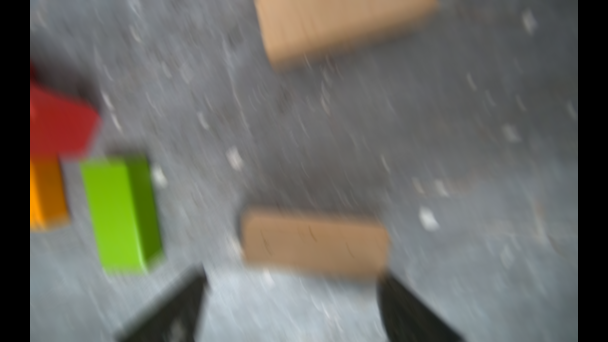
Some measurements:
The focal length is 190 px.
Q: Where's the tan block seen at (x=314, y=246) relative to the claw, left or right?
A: right
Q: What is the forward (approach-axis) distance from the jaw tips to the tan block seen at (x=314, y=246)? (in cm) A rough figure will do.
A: 1 centimetre
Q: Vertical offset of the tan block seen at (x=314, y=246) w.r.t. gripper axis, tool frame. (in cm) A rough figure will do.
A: up by 1 centimetre
